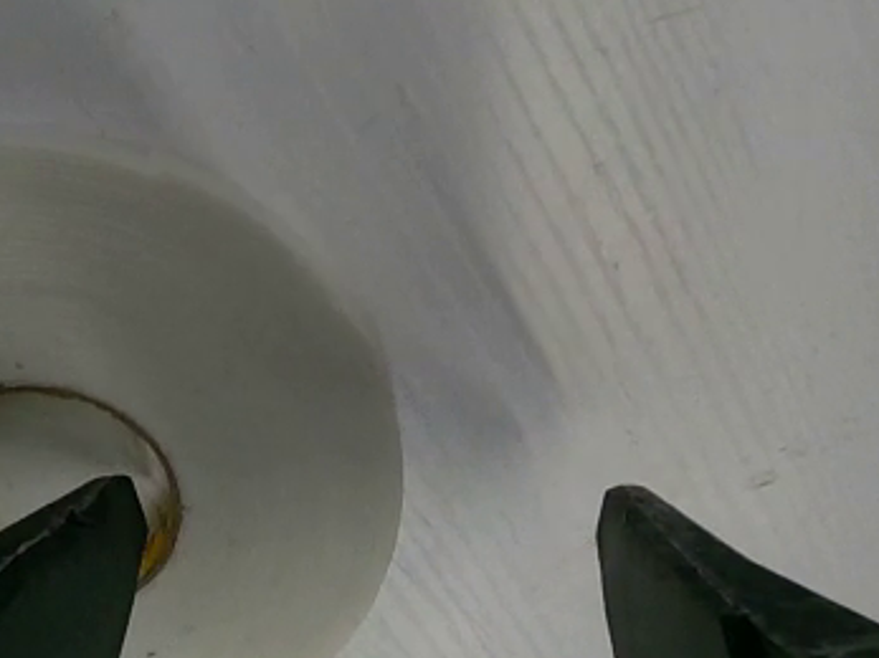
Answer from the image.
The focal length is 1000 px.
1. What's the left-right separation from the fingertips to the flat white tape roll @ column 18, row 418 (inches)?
2.1 in to the left.
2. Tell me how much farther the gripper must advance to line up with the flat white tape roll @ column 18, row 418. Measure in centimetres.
1.1 cm.
